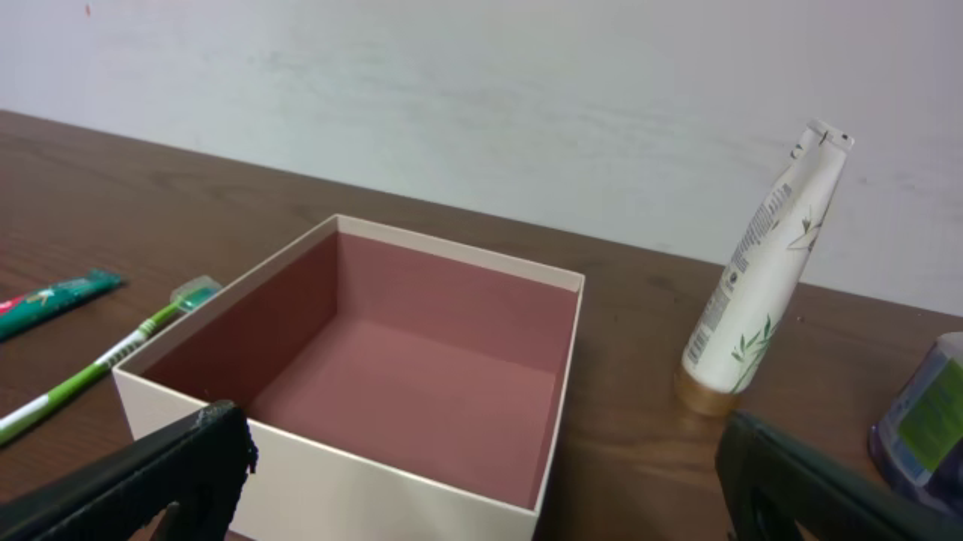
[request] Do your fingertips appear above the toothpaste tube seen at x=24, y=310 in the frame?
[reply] no
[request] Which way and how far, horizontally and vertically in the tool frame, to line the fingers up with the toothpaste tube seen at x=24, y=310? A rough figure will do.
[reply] left 32 centimetres, down 10 centimetres
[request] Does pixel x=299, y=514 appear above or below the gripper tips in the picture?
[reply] below
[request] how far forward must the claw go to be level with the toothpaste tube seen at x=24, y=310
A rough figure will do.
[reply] 22 centimetres
